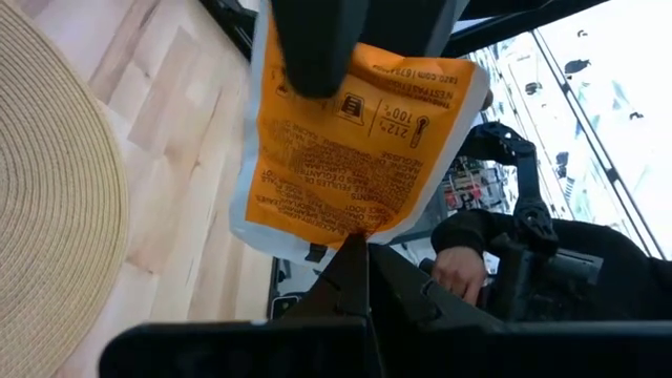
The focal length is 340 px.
The depth at the spot at pixel (574, 145) is 131.2 in.
The straight-line distance between the spot at pixel (155, 159) and the spot at pixel (574, 145) is 154.1 in.
Comparing the spot at pixel (310, 142) with the spot at pixel (648, 121), the nearer to the camera is the spot at pixel (310, 142).
The straight-line distance between the spot at pixel (648, 121) and the spot at pixel (185, 23) is 156.2 in.
The spot at pixel (95, 50) sits 13.7 in from the camera.
When the spot at pixel (185, 23) and the spot at pixel (155, 159) are compared by distance to the camera, the closer is the spot at pixel (155, 159).
The camera sees the spot at pixel (652, 83) at a depth of 121.1 in.
